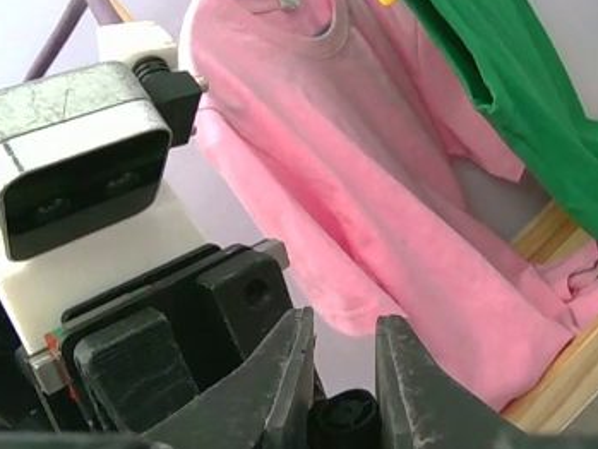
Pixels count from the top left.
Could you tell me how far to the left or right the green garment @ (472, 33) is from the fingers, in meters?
right: 0.10m

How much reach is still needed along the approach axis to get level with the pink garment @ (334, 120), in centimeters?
around 35cm

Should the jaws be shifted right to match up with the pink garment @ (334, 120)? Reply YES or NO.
NO

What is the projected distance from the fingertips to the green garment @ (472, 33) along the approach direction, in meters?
around 0.39m

